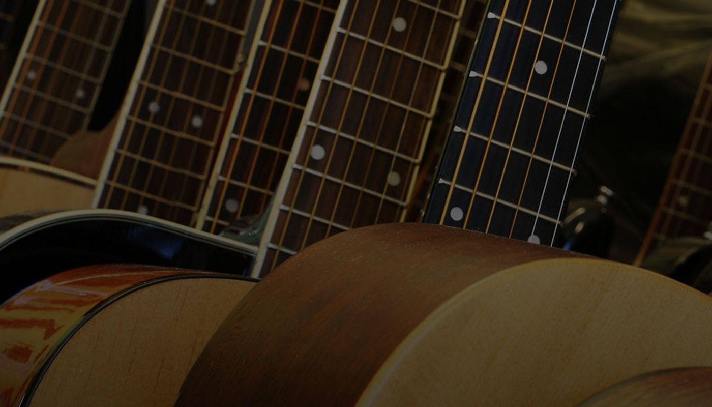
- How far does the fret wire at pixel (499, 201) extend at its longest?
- ~5.2 centimeters
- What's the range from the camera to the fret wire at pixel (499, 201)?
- ~60.6 centimeters
